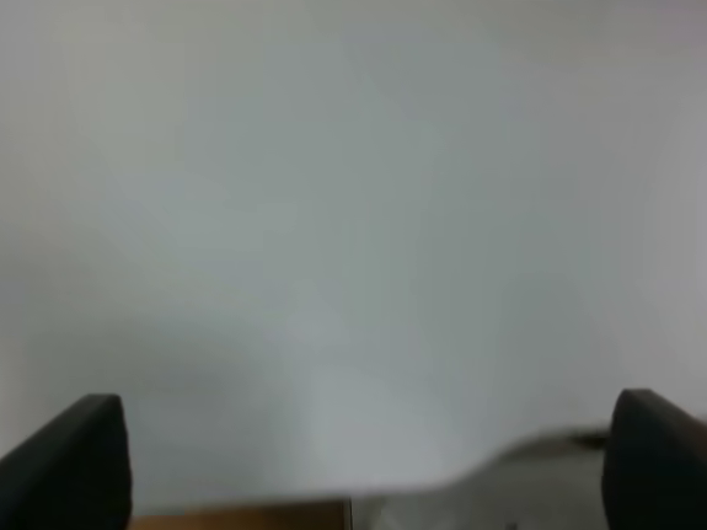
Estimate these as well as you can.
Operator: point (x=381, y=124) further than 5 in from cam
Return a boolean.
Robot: true
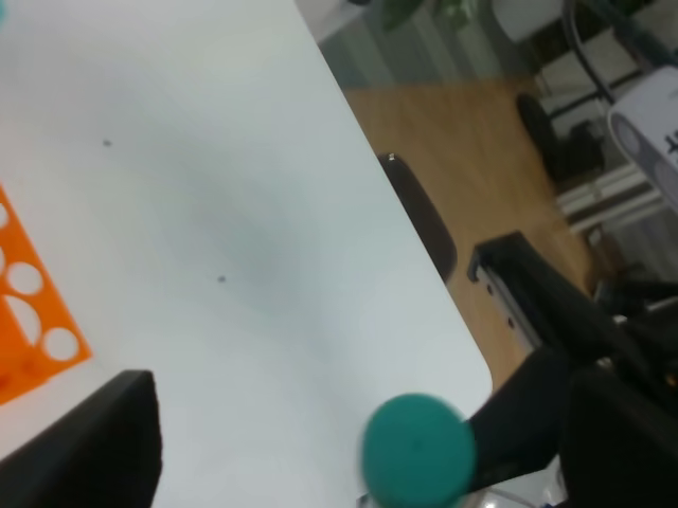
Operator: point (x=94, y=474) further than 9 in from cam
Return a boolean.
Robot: false
